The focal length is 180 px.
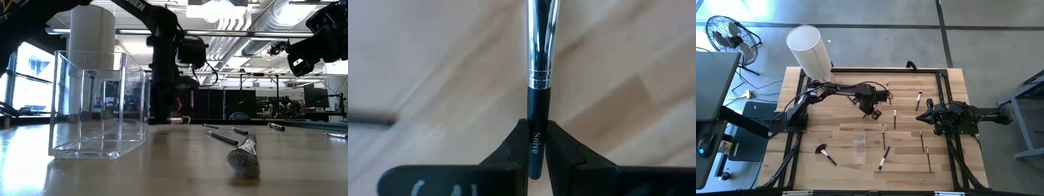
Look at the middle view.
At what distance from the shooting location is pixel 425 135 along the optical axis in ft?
0.382

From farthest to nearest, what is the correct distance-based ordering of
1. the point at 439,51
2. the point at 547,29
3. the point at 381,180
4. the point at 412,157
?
the point at 412,157 → the point at 439,51 → the point at 547,29 → the point at 381,180

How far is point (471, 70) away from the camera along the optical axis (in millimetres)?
99

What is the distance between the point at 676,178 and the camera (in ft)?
0.118

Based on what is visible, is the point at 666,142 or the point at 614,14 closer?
the point at 614,14

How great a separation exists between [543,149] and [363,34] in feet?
0.371

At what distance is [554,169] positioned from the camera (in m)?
0.082

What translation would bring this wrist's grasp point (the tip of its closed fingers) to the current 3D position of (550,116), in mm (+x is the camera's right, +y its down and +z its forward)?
(8, -8, 5)

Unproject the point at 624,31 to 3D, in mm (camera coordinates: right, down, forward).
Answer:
(55, -37, 95)

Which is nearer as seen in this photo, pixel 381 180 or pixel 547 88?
pixel 381 180

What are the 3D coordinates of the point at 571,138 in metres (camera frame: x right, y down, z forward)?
(0.022, 0.018, 0.080)

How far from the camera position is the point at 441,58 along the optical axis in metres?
0.096

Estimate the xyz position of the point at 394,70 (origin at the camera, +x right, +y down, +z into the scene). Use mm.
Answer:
(-72, -16, 97)

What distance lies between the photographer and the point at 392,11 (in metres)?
0.085

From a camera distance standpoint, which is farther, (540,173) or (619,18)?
(540,173)

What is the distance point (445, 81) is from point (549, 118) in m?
0.068

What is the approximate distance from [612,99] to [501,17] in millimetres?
83

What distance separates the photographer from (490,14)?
0.288ft

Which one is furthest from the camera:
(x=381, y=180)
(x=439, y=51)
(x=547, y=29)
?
(x=439, y=51)

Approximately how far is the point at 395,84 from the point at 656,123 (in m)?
0.169

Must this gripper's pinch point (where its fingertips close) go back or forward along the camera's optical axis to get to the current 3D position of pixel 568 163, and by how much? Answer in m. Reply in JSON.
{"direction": "back", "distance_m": 0.043}

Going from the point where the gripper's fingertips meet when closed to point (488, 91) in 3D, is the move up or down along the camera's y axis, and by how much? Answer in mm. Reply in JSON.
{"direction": "up", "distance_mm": 24}

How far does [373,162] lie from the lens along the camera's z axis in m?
0.124

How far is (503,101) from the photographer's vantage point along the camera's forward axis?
0.109 meters

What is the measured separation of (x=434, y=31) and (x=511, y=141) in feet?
0.224

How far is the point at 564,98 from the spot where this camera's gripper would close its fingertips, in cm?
2.5
